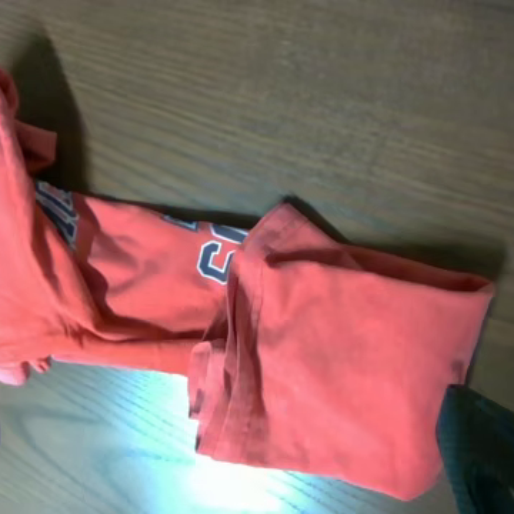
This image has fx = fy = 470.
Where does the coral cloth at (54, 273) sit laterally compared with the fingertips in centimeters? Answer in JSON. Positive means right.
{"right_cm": -12.1}

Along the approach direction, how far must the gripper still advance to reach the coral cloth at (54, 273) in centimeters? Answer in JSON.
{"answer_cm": 23.8}

